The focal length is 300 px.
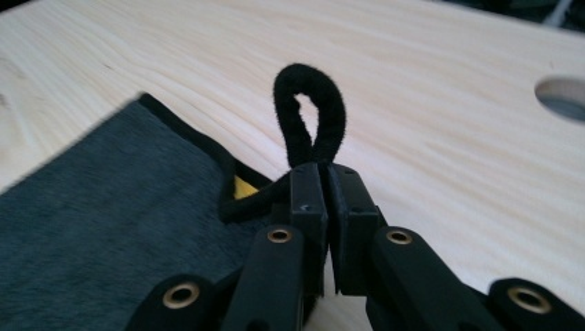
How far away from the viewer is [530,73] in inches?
8.62

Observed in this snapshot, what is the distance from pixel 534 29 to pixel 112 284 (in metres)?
0.357

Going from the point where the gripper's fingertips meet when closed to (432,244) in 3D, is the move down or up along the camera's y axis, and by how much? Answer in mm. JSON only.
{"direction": "down", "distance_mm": 31}

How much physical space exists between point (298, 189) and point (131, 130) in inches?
5.89

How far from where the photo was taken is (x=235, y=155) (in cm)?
19.5

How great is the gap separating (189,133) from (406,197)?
0.136m

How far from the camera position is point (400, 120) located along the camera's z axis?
0.201 metres

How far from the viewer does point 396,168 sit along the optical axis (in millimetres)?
178

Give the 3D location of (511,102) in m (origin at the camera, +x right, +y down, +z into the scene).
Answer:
(0.151, -0.044, 0.203)

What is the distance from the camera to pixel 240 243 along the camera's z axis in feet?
0.473

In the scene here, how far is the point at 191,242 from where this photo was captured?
0.153m

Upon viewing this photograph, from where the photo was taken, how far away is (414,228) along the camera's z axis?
0.508 feet

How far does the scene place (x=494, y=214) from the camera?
0.155 metres

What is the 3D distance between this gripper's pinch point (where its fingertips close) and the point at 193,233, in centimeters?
7.8

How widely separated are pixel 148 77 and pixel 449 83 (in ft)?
0.793

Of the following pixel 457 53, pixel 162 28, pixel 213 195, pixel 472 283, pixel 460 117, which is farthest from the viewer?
pixel 162 28

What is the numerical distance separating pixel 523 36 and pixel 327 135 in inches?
9.57

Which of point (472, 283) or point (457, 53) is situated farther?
point (457, 53)

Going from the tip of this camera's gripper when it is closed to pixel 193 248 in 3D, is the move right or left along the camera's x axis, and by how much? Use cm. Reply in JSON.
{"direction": "left", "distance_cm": 5.8}

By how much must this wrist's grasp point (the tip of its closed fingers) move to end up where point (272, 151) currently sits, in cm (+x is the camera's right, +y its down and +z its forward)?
(-2.1, -1.8, 8.2)

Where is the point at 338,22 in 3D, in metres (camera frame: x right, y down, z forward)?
(0.045, -0.137, 0.285)

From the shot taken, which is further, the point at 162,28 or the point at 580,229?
the point at 162,28

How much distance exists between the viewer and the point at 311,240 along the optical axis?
7.6 centimetres

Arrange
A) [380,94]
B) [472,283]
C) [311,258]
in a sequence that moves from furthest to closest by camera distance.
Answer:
[380,94]
[472,283]
[311,258]

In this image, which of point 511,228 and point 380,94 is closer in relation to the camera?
point 511,228

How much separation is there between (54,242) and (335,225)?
159 millimetres

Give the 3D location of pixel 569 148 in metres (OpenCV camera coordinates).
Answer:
(0.165, -0.011, 0.177)
